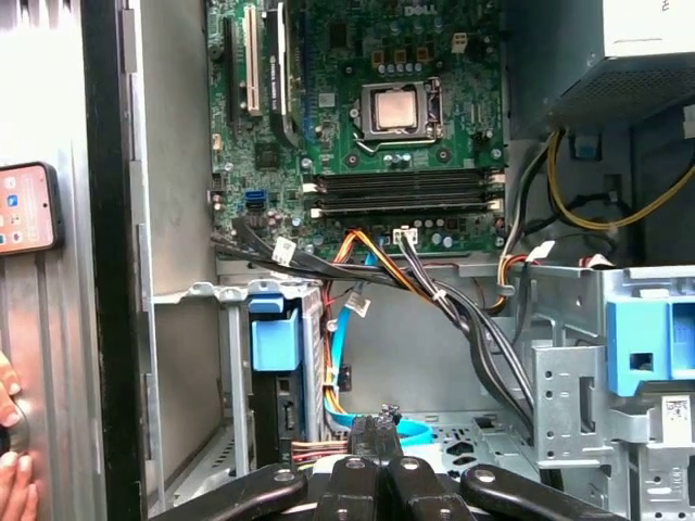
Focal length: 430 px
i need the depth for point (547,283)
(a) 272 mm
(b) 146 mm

(a) 272 mm

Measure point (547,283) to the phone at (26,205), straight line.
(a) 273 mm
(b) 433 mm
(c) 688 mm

(b) 433 mm

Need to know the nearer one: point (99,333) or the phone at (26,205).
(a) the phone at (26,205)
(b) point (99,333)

(b) point (99,333)

